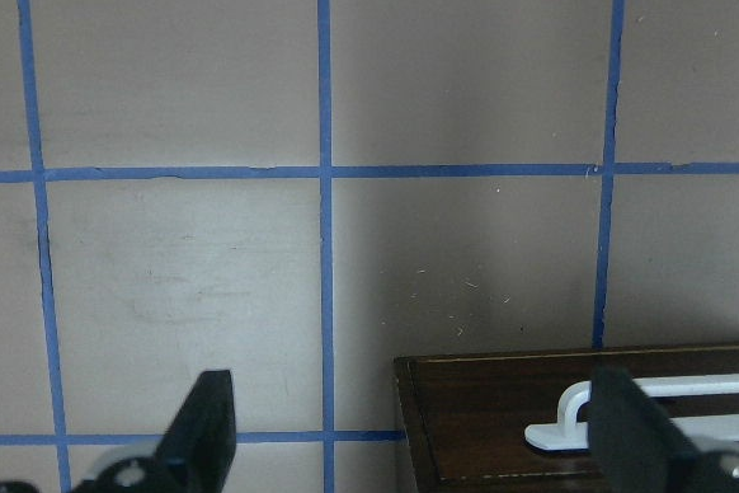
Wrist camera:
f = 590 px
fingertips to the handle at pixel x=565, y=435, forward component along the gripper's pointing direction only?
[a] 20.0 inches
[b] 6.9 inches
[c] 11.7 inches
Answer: b
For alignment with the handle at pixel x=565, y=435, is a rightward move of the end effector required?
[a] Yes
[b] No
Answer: a
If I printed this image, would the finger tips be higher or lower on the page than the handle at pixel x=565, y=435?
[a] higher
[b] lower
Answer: a
